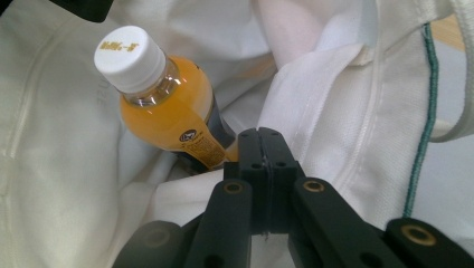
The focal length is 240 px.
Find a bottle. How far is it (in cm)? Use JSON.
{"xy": [171, 117], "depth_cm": 13.6}
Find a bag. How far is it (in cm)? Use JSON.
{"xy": [345, 80], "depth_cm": 11.4}
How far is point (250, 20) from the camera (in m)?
0.213
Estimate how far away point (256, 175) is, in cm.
8.0
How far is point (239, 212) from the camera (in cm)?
6.2
